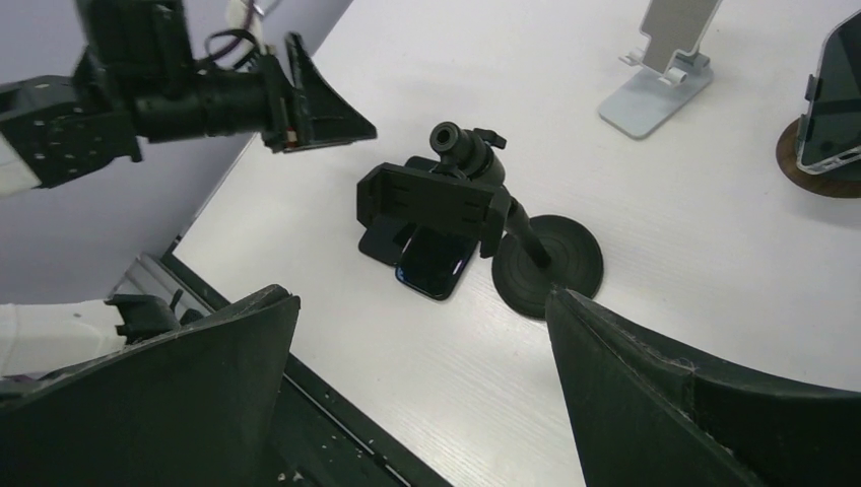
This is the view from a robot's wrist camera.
<question>Which of the black round-based stand seen at (524, 281) or the small silver folding stand seen at (673, 76) is nearest the gripper's fingertips?
A) the small silver folding stand B) the black round-based stand</question>
<answer>B) the black round-based stand</answer>
<question>Is the phone stand seen at (545, 256) inside 60 centimeters of the manipulator's finger tips?
A) No B) Yes</question>
<answer>B) Yes</answer>
